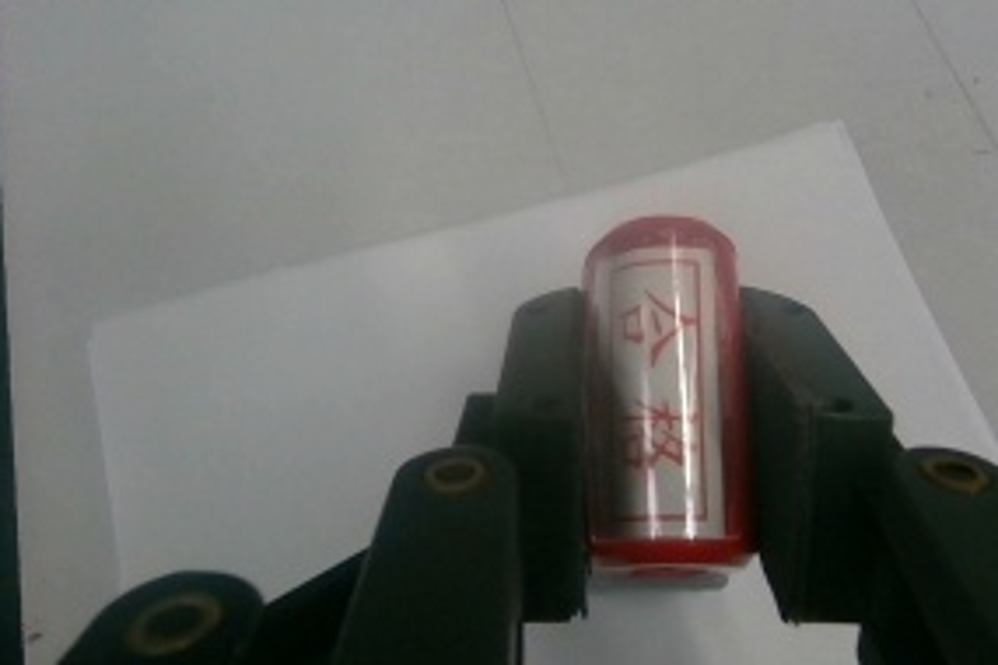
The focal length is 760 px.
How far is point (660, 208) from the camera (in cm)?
15.2
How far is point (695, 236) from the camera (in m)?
0.098
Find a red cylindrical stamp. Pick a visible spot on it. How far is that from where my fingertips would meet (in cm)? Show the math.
Where the fingertips would meet: pixel (650, 369), depth ~ 11.2 cm
Red cylindrical stamp: pixel (667, 390), depth ~ 9.1 cm
Ahead = object depth - fingertip depth = 9.1 - 11.2 = -2.1 cm
Right of the fingertips ~ 0.0 cm
Down from the fingertips ~ 0.1 cm
Total distance = sqrt(ahead**2 + right**2 + down**2) = sqrt((-2.1)**2 + 0.0**2 + 0.1**2) = 2.1 cm
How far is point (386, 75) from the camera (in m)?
0.163
